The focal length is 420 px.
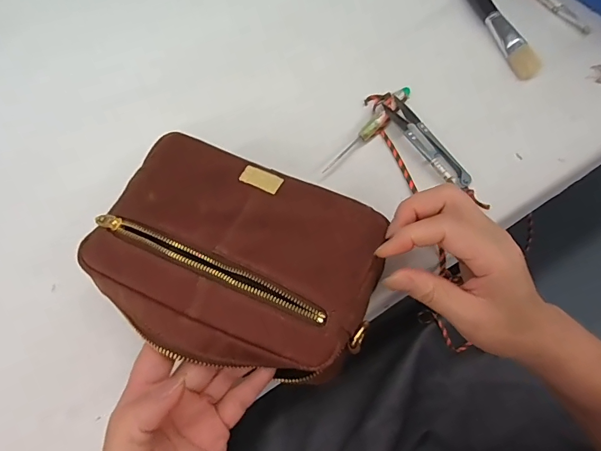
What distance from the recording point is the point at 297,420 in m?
0.496

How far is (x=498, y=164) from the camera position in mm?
392

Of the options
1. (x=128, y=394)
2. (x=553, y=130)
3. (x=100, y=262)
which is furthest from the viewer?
(x=553, y=130)

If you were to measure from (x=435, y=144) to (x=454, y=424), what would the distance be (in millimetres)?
309

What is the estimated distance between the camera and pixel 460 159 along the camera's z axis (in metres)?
0.420

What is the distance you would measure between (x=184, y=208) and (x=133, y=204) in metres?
0.038

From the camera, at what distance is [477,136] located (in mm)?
407

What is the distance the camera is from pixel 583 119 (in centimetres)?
36.4

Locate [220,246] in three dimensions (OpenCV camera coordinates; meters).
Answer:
(-0.048, 0.013, 0.255)

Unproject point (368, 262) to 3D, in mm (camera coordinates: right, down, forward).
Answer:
(43, 24, 261)

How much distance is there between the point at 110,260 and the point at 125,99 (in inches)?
11.20

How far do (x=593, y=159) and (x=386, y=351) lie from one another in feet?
1.029

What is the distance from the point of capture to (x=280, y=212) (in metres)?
0.267

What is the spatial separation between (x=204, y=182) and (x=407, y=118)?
0.189 meters

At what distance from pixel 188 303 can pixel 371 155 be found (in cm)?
20.5

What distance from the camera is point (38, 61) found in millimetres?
464

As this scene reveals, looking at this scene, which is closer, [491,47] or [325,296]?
[325,296]

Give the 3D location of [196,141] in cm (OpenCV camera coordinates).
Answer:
(-7.6, -6.2, 30.7)

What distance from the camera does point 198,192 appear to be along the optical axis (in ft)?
0.902

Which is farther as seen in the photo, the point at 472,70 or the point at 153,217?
the point at 472,70

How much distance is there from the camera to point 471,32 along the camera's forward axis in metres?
0.411

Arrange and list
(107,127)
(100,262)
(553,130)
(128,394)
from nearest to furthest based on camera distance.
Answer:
(128,394) → (100,262) → (553,130) → (107,127)

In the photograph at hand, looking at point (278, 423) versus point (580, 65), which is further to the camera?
point (278, 423)
